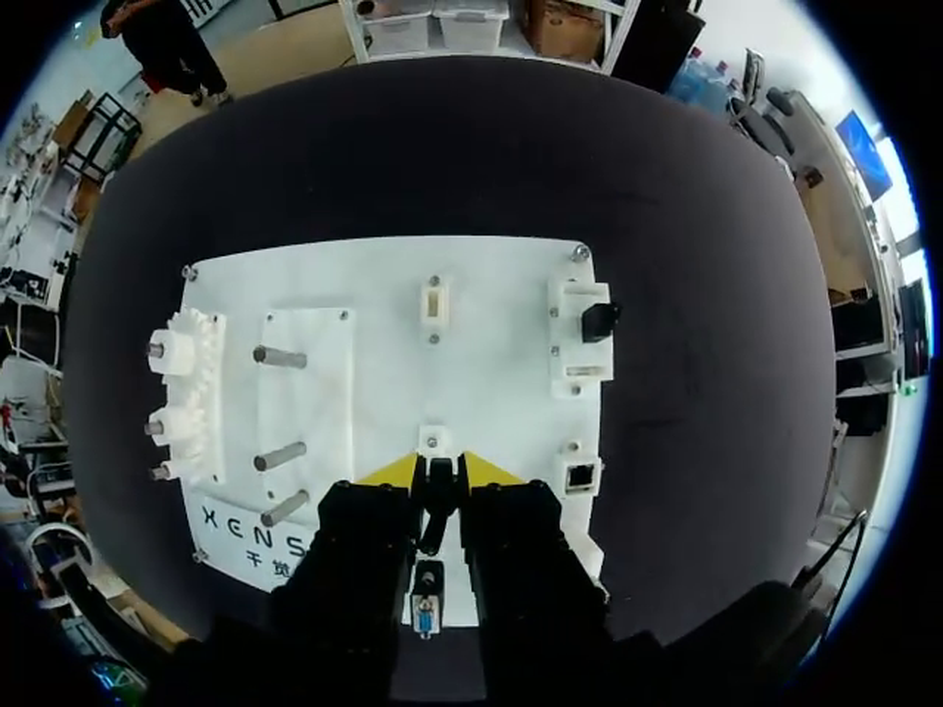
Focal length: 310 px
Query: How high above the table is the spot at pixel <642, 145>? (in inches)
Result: 0.0in
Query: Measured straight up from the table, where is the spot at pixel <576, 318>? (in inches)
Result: 1.1in
